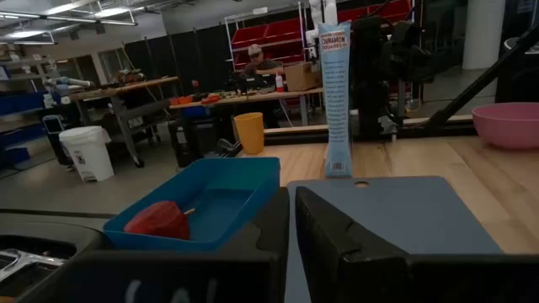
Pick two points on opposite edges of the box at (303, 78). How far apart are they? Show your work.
Real size ≈ 25.6 cm
Edge pixels: (300, 63), (306, 89)
Apparent size = √((306 - 300)² + (89 - 63)²) = 27 px
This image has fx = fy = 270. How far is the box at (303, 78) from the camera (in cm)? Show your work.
Distance = focal length · real size / apparent size = 270 · 25.6 / 27 = 256.0 cm
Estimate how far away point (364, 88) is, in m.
0.657
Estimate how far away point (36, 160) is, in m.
4.501
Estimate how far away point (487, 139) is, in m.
0.569
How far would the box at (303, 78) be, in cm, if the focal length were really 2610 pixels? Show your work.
Distance = focal length · real size / apparent size = 2610 · 25.6 / 27 = 2474.7 cm
